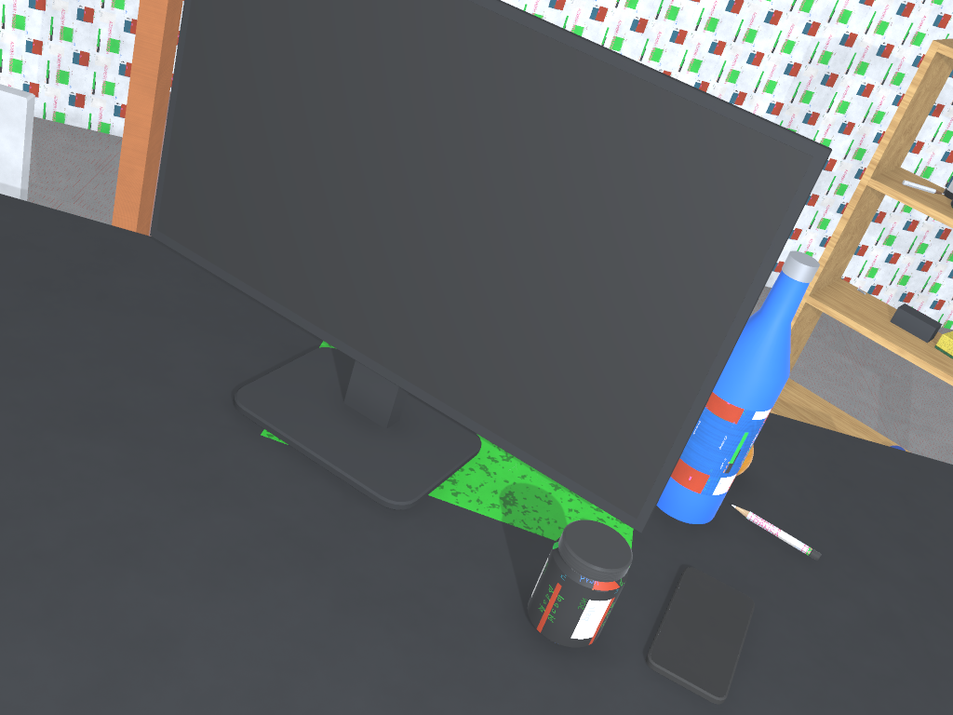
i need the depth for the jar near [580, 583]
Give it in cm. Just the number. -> 86.1
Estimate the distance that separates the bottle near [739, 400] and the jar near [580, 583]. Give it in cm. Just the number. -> 27.7
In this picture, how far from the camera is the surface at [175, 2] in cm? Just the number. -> 221.3
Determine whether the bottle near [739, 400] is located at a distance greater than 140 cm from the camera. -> No.
